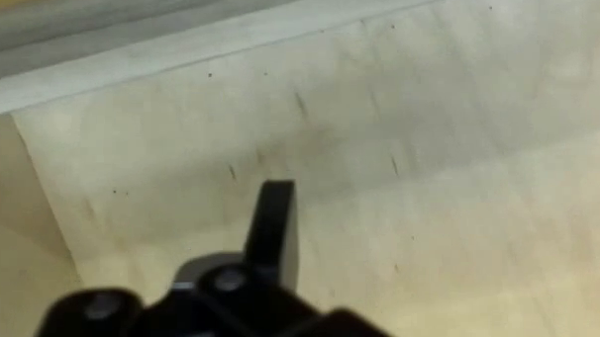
In camera coordinates, the spot at pixel (x=13, y=146) has a depth of 13.2 inches.
In camera coordinates, the spot at pixel (x=171, y=204) has a depth of 13.6 inches.
In camera coordinates, the spot at pixel (x=217, y=196) has a depth of 13.5 inches.
In camera coordinates, the spot at pixel (x=251, y=330) has a depth of 4.1 inches.
In camera coordinates, the spot at pixel (x=463, y=161) has a depth of 13.0 inches.
In camera coordinates, the spot at pixel (x=418, y=289) has a depth of 13.9 inches.
The image puts the spot at pixel (x=540, y=311) at a depth of 13.9 inches.
